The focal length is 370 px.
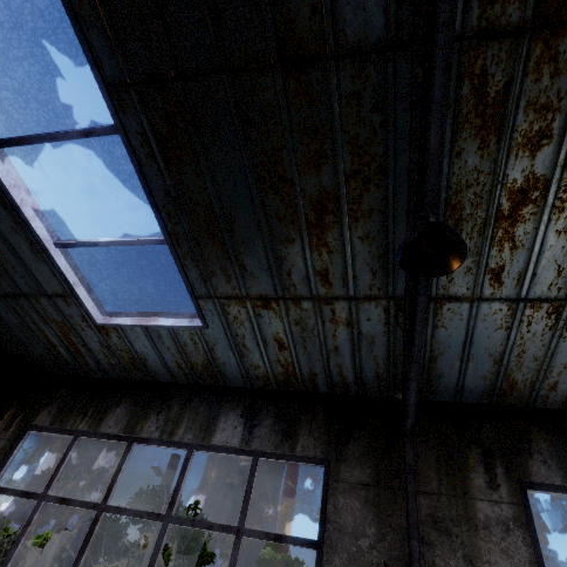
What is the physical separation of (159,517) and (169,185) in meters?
4.65

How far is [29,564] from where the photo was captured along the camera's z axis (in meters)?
25.4

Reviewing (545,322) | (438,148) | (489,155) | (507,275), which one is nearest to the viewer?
(438,148)

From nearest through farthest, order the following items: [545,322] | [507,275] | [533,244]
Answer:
[533,244]
[507,275]
[545,322]

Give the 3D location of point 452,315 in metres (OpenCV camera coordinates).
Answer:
(2.09, 0.39, 4.64)

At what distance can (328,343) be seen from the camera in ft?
17.8

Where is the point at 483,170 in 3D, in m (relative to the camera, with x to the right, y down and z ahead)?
(1.85, -1.05, 3.42)

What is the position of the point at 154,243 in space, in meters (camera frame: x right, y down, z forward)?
(-1.69, -0.54, 4.91)

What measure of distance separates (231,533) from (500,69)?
19.9 feet

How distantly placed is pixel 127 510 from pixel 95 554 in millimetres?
20670

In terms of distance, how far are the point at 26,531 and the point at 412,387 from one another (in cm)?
602

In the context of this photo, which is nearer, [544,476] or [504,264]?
[504,264]

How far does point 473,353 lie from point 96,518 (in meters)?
5.88

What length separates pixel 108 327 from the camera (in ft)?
20.5

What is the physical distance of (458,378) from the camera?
5385mm

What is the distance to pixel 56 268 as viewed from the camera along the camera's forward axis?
18.1ft

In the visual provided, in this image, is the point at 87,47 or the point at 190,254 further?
the point at 190,254

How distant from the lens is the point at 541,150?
10.5ft

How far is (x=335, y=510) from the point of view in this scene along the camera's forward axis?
16.7ft

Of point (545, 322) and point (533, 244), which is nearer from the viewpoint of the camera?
point (533, 244)

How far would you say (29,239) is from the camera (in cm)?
523

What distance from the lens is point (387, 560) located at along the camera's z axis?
4617 mm

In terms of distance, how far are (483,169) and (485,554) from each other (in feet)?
14.3
